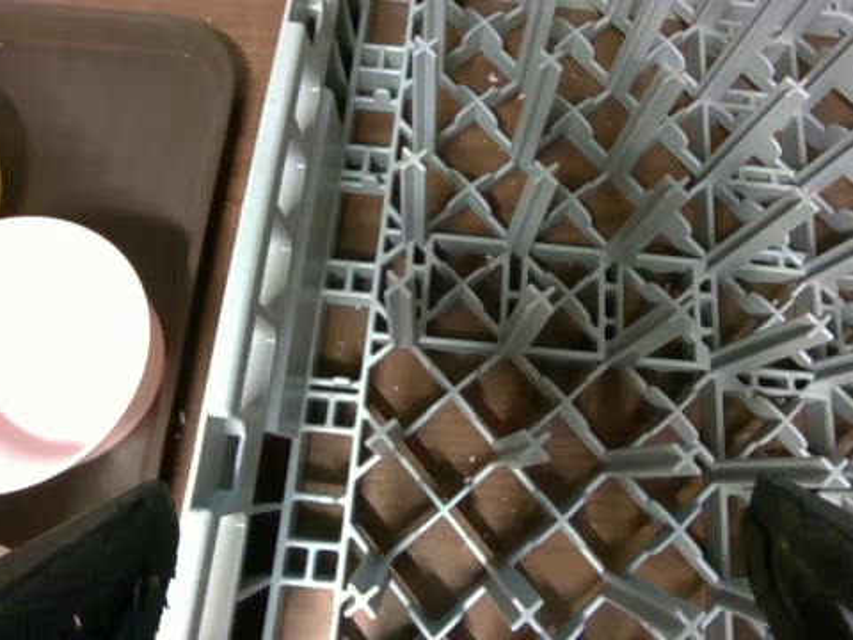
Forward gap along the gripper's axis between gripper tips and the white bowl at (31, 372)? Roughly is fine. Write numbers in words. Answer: One hundred seventy-two millimetres.
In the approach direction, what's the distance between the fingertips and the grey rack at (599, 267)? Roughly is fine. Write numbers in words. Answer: Two hundred thirteen millimetres.
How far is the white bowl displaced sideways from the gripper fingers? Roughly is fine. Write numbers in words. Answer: Left by two hundred eight millimetres.
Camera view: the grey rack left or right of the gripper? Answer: Right.
